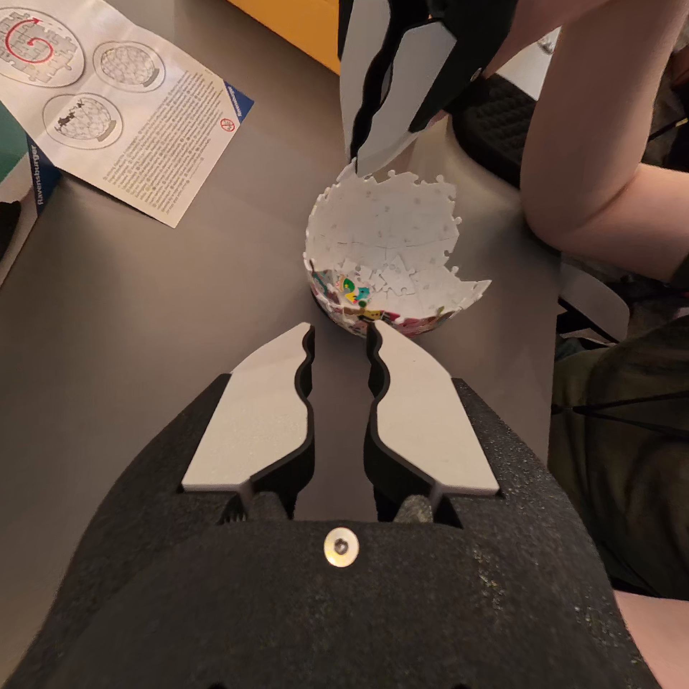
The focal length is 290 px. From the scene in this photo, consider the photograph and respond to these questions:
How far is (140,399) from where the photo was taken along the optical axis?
0.206 metres

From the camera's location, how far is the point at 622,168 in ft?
0.879

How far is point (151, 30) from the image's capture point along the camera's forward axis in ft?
0.811

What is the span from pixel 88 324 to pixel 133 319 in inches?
1.05

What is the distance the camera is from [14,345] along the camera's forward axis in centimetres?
18.8

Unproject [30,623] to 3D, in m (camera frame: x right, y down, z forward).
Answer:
(-0.186, 0.166, 0.172)

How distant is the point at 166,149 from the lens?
0.237 metres

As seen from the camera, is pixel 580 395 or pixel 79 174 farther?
pixel 580 395

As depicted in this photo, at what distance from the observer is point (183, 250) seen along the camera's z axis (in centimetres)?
23.0

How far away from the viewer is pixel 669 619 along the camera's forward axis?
0.215m

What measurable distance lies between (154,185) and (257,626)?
0.287 m

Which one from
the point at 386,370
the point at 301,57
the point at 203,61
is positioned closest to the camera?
the point at 386,370

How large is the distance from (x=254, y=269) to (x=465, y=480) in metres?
0.230

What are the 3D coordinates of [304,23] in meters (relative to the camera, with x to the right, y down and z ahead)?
(-0.037, -0.297, 0.268)

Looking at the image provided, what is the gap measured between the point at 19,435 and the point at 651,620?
461 millimetres

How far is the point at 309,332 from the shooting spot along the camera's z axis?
0.384 feet

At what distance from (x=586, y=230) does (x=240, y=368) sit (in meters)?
0.399

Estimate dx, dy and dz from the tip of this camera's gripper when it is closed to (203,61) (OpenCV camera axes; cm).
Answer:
(-12.5, -24.5, 11.5)

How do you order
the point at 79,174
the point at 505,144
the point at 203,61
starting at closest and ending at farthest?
the point at 79,174
the point at 203,61
the point at 505,144

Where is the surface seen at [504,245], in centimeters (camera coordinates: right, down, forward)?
(19.3, -12.0, 35.0)

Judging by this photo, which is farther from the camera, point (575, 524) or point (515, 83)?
point (515, 83)

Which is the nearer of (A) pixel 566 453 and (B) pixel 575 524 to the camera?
(B) pixel 575 524

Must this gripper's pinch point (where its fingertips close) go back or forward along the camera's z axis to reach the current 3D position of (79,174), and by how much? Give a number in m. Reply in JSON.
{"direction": "forward", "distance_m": 0.067}

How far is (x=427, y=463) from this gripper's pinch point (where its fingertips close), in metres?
0.087

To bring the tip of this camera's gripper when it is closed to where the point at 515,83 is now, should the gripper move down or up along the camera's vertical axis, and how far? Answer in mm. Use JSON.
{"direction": "up", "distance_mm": 355}

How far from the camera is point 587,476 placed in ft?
1.236

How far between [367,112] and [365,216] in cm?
6.5
